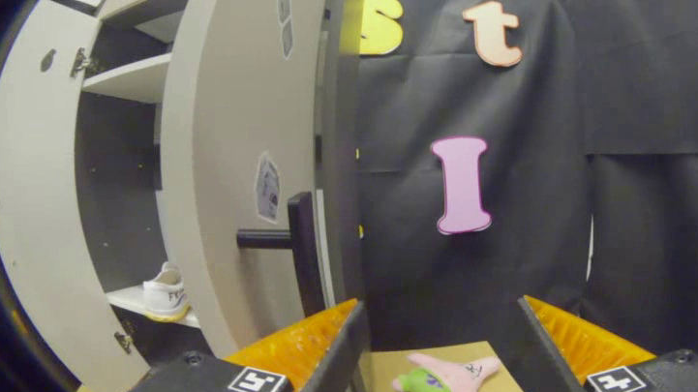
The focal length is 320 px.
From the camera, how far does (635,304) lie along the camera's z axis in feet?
1.83

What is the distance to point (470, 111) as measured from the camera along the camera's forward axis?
2.762 feet

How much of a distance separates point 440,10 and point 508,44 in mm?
262

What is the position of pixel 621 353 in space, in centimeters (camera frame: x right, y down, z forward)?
(8.7, 6.6, 6.2)

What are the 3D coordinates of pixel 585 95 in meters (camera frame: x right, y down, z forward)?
(0.722, -0.369, 0.715)

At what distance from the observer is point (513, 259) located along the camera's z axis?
861 mm

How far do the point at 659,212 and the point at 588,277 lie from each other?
0.42 m

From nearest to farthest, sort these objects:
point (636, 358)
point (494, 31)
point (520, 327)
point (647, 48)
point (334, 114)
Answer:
1. point (636, 358)
2. point (520, 327)
3. point (334, 114)
4. point (647, 48)
5. point (494, 31)

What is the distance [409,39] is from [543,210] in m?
0.76

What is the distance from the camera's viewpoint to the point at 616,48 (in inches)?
20.82

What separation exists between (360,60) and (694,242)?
1.10 metres

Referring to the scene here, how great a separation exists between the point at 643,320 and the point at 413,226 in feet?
2.64

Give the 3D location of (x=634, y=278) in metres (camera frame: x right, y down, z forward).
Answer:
(0.790, 0.293, 0.574)

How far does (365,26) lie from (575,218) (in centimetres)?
97.6

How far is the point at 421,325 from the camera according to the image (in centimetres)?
93.3

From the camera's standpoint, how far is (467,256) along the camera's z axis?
88.6cm

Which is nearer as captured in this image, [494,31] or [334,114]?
[334,114]

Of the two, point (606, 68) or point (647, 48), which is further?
point (606, 68)

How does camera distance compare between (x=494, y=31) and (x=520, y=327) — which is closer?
(x=520, y=327)

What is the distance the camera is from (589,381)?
5.4 centimetres

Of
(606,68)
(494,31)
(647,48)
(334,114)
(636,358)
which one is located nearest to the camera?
(636,358)

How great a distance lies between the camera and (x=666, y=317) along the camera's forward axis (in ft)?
1.40

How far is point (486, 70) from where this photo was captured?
0.81 metres
